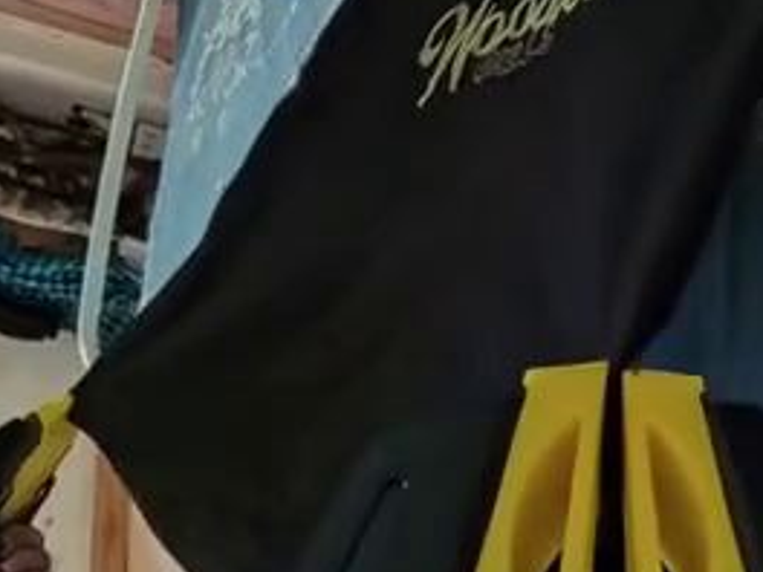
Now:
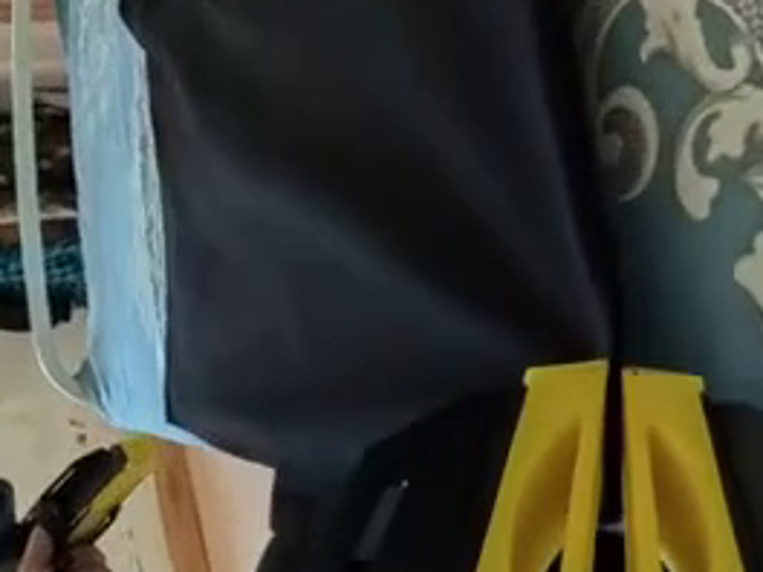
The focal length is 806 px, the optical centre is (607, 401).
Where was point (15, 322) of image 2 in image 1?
[13, 322]
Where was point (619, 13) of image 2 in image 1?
out of view
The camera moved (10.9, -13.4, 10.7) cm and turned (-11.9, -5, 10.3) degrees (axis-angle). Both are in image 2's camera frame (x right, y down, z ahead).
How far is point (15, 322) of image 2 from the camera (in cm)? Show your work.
Match in image 1: (13, 322)
Lens distortion: too large to triangulate
Estimated depth ≈ 250.0 cm
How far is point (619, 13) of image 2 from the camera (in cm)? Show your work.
Match in image 1: out of view, so can't triangulate
Estimated depth ≈ 21.1 cm
